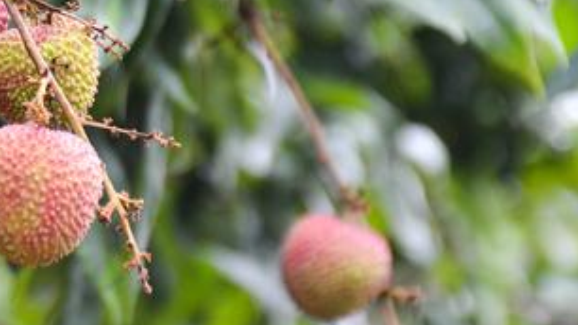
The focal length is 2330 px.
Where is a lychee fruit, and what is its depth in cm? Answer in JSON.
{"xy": [33, 191], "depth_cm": 54.8}
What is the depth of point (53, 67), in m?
0.563
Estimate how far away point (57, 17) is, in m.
0.580
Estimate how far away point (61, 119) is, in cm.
57.2
